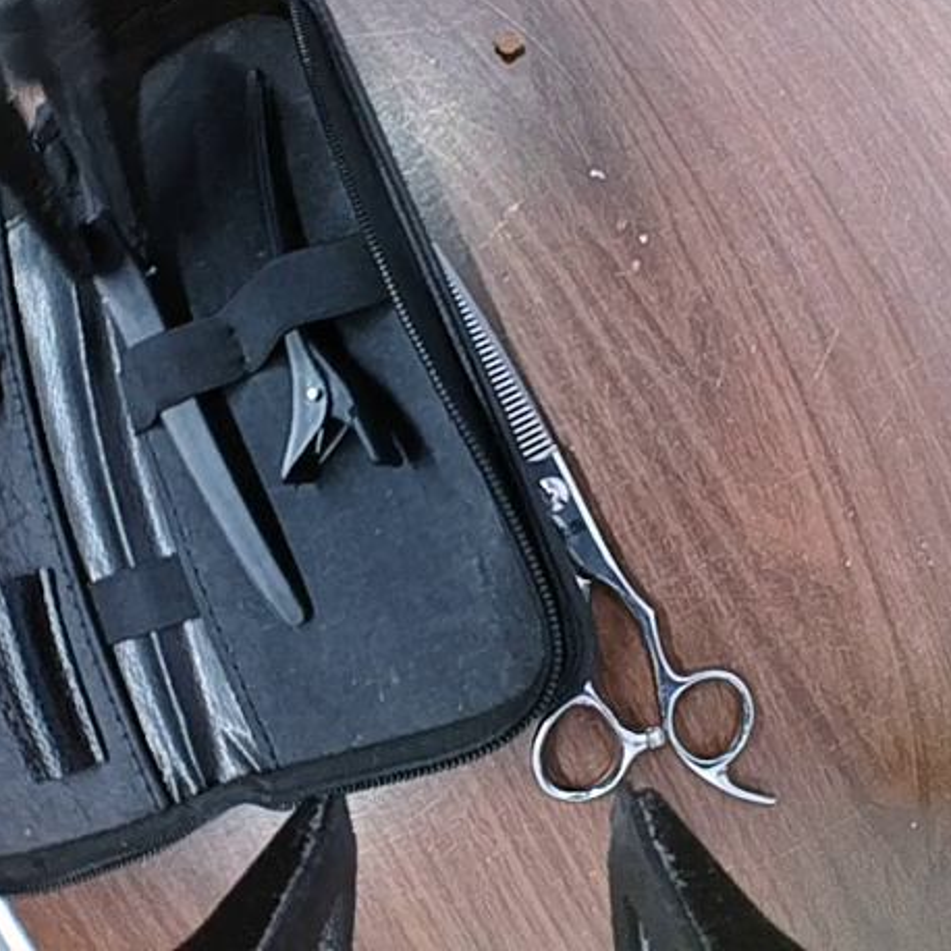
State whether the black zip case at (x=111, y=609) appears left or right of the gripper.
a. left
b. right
a.

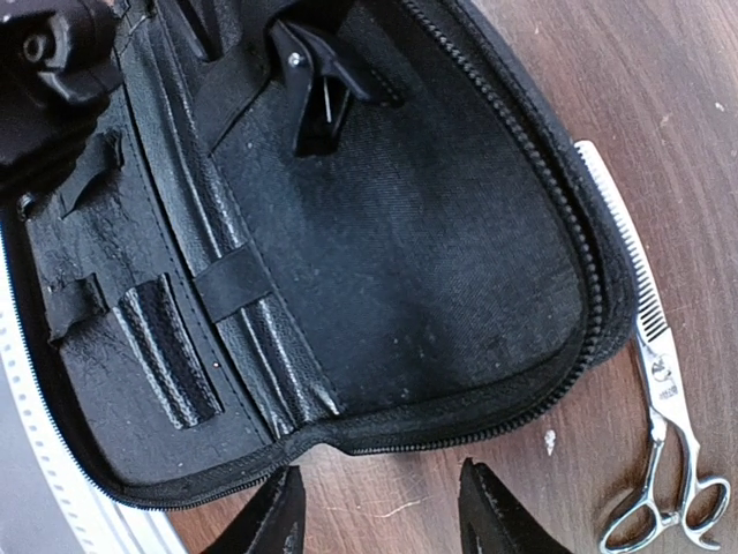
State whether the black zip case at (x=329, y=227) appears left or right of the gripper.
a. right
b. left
b.

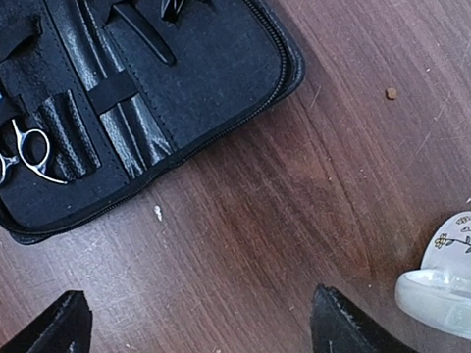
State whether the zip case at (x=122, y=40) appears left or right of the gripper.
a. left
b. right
a.

